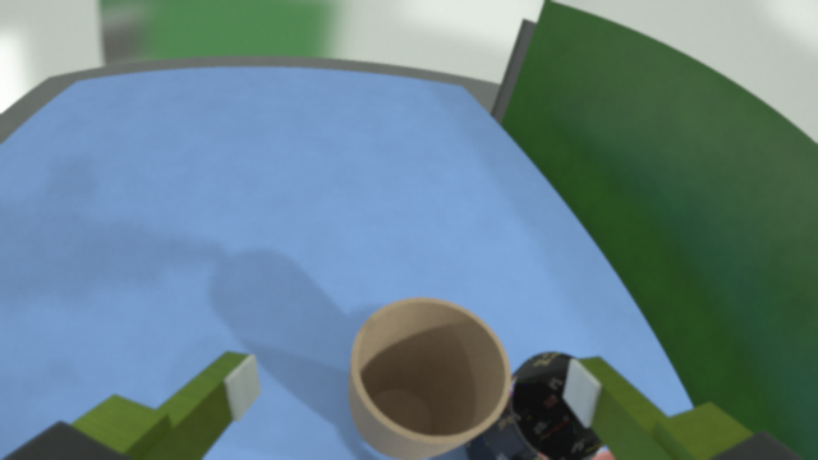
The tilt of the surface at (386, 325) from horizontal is 89°.
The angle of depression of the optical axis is 40°.
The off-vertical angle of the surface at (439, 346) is 4°.
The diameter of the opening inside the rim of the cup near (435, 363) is 75 millimetres.
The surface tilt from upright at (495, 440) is 2°.
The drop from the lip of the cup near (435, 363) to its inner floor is 100 millimetres.
